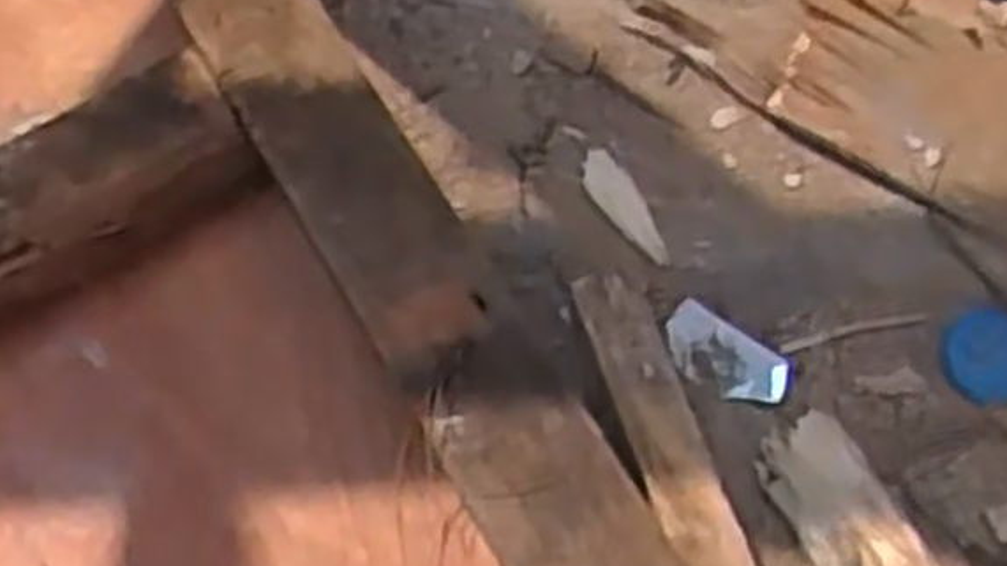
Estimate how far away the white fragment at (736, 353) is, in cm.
78.0
